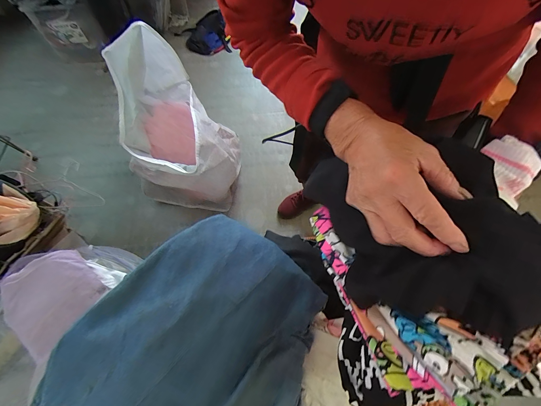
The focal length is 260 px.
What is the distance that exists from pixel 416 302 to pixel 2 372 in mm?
1002

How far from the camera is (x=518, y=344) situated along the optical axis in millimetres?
200

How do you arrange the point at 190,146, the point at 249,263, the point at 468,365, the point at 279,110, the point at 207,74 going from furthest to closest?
the point at 207,74 → the point at 279,110 → the point at 190,146 → the point at 249,263 → the point at 468,365

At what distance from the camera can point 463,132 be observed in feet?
1.071

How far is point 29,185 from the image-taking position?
939 millimetres

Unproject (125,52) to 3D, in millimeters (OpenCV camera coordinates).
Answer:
(-552, -573, 1003)

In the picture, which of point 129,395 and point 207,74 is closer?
point 129,395

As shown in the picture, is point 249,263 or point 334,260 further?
point 249,263

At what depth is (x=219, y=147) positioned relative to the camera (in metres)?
0.880

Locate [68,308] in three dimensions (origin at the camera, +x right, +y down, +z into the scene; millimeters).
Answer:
(-504, 263, 659)

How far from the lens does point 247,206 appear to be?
1133 millimetres

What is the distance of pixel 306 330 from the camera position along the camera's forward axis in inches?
15.97

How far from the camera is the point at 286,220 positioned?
1.093 m

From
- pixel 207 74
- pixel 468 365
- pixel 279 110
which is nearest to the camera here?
pixel 468 365

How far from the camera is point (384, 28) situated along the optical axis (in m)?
0.230

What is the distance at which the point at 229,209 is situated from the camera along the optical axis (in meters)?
1.124

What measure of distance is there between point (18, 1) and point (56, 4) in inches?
6.05

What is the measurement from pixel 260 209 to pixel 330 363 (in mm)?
768

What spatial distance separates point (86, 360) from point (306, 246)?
1.496 ft

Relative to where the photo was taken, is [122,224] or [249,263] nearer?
[249,263]

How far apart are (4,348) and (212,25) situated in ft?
6.077

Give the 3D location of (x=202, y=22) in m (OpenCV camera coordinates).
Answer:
(-0.436, -1.165, 1.705)

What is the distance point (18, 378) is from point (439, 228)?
993 millimetres
